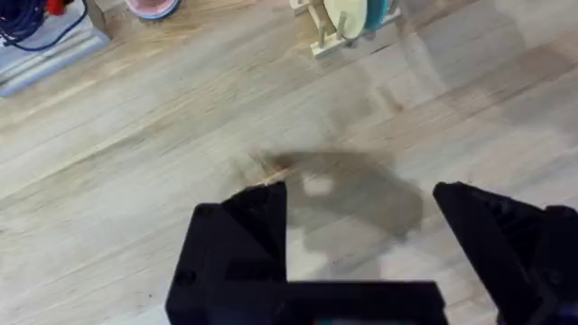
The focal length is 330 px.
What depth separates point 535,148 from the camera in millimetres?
422

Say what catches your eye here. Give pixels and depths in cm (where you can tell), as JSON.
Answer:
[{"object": "rack", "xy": [330, 41], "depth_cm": 43.5}, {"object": "pink-rimmed dish", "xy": [154, 8]}]

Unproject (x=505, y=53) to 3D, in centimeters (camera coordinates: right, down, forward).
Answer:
(28.8, -14.7, 43.2)

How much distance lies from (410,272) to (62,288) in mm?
470

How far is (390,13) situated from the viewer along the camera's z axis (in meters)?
0.43

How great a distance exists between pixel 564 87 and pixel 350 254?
0.35m

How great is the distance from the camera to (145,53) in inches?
18.42

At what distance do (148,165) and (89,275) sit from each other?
17.1 cm

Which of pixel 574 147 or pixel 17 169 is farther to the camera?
pixel 17 169

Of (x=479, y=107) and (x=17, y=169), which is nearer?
(x=479, y=107)

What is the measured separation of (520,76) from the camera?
429 millimetres

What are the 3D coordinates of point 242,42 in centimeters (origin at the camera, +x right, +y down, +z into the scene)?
(-6.1, -17.2, 45.9)

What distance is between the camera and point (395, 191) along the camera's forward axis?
16.96 inches

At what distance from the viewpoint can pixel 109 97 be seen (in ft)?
1.53

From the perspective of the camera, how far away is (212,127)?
0.45 metres

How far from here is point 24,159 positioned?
470 mm

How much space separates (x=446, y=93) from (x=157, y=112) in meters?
0.39

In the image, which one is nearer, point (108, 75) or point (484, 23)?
point (484, 23)
